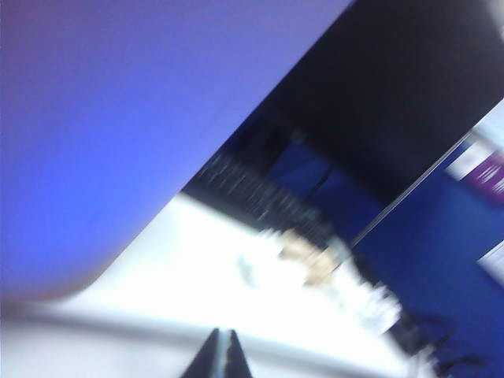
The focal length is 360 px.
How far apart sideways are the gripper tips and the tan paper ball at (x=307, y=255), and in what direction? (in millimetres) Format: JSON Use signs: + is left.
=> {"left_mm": -78}
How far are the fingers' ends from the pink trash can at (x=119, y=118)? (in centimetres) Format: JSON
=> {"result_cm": 11.4}
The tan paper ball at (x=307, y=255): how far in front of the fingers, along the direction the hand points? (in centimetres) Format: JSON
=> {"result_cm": 35.2}
